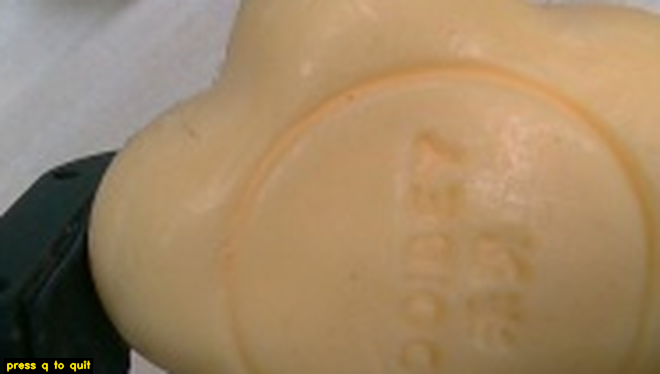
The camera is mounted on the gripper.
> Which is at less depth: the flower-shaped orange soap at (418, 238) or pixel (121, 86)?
the flower-shaped orange soap at (418, 238)
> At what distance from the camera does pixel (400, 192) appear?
3 in
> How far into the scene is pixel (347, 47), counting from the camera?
3 in
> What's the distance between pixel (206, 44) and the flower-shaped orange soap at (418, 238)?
4 in
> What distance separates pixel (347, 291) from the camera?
3 in
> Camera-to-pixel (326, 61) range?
3 in
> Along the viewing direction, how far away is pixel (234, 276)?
3 in
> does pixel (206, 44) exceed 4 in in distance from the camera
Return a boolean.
true
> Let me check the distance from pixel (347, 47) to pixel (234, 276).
1 in
